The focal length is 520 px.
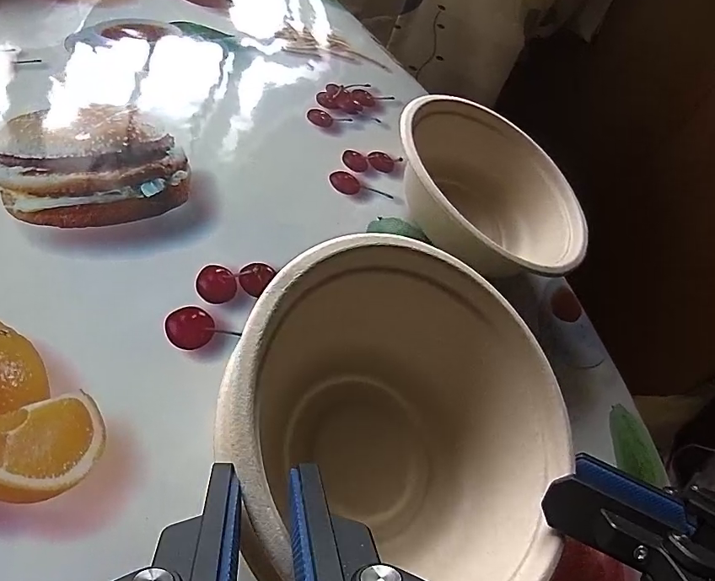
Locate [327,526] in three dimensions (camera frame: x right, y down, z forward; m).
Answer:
(-0.005, 0.045, 0.092)

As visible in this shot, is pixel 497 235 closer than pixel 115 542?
No

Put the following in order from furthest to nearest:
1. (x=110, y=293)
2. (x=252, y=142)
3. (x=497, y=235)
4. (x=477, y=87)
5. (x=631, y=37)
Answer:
1. (x=631, y=37)
2. (x=477, y=87)
3. (x=497, y=235)
4. (x=252, y=142)
5. (x=110, y=293)

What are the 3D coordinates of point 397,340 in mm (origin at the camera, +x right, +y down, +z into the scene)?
(15, 18, 192)

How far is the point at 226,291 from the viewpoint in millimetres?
212

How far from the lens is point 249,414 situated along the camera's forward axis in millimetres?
118

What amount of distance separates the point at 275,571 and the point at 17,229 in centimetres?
16.4

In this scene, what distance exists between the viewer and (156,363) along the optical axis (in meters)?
0.179

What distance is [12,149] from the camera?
0.630 feet

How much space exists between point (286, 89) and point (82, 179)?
0.539ft

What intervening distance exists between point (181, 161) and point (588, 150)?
0.866 metres

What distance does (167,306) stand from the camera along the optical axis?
19.4 centimetres

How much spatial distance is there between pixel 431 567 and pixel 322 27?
1.284 ft

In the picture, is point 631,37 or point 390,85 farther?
point 631,37

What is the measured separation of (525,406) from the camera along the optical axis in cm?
18.7

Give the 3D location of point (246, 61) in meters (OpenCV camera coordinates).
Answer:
(-0.069, -0.157, 0.323)

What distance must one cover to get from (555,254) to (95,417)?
25.7 centimetres

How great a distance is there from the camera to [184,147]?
24.7 cm

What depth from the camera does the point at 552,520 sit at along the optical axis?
0.151m

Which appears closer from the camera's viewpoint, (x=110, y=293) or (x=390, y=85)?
(x=110, y=293)

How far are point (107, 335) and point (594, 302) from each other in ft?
3.110

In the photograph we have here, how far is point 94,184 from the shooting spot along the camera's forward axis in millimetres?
206

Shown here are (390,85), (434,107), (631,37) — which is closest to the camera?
(434,107)
